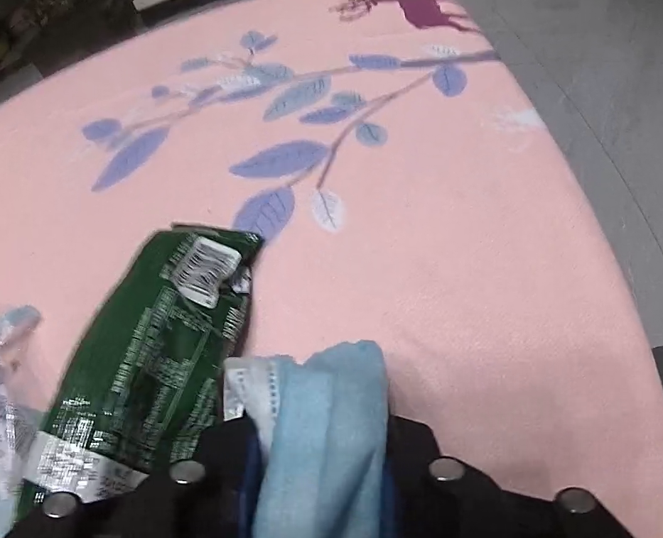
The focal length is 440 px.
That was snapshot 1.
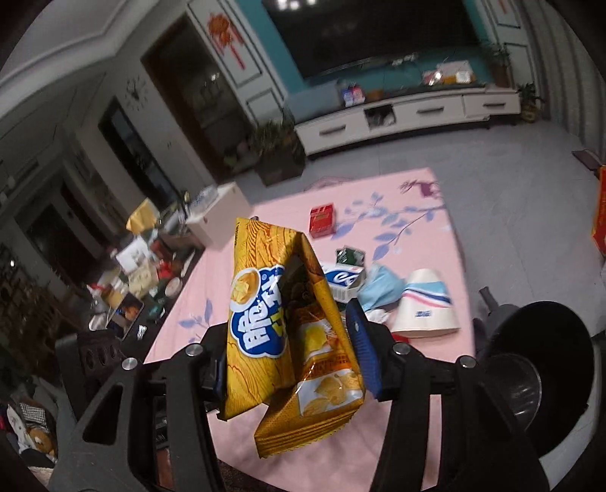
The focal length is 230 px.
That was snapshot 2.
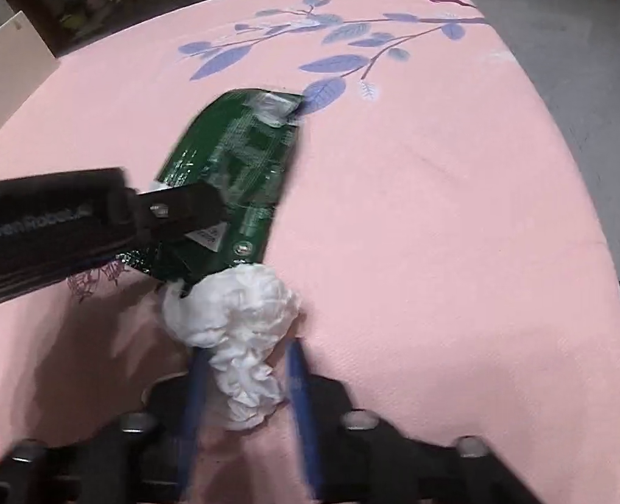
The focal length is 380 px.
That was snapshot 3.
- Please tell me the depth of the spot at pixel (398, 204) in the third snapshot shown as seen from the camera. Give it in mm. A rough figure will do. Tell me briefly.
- Maybe 162 mm.
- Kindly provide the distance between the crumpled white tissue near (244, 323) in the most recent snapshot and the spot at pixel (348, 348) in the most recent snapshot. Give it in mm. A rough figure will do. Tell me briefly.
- Around 40 mm.
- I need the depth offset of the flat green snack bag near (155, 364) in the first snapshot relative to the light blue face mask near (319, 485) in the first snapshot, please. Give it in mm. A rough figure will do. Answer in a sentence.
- That's about 42 mm.
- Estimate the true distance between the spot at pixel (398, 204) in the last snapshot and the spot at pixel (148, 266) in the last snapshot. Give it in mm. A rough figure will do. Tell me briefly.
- Estimated: 108 mm.
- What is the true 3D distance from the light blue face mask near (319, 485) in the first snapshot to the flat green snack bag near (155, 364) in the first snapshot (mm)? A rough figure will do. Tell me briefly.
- Straight line: 68 mm.
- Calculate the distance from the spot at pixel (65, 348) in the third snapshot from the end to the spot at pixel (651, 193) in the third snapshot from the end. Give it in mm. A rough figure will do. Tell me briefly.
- roughly 869 mm
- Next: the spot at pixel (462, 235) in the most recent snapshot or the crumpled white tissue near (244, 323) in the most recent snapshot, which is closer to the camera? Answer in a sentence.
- Pretty sure it's the crumpled white tissue near (244, 323) in the most recent snapshot.
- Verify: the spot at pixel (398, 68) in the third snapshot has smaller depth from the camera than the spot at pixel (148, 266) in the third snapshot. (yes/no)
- No.
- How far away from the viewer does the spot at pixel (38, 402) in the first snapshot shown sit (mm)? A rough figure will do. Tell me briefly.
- About 157 mm from the camera.
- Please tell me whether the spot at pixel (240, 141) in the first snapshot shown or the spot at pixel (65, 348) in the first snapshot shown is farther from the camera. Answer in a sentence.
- My answer is the spot at pixel (240, 141) in the first snapshot shown.
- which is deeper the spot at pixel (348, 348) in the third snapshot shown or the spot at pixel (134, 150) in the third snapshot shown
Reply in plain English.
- Looks like the spot at pixel (134, 150) in the third snapshot shown.
